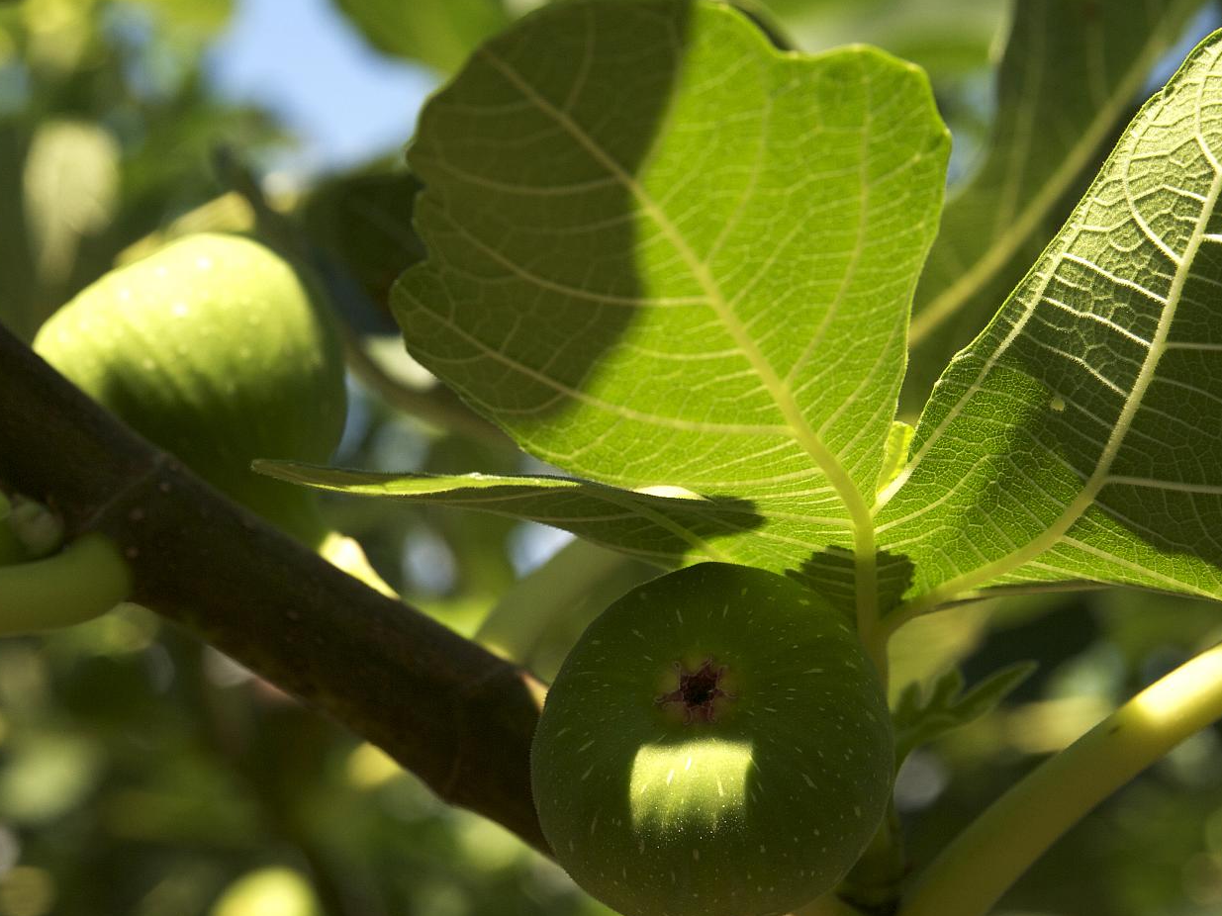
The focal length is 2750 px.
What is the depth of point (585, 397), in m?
0.277
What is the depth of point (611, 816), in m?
0.276
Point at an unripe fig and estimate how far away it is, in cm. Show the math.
Location: (710, 752)
Endpoints: (602, 898), (824, 602)
Span in the image = √((824 − 602)² + (898 − 602)²) = 370 px
Real span ≈ 3.8 cm
Distance from the camera = focal length × real span / span in the image = 2750 × 3.8 / 370 = 28.2 cm
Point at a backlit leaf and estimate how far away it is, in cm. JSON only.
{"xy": [1195, 345], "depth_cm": 27.4}
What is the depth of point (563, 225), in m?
0.258
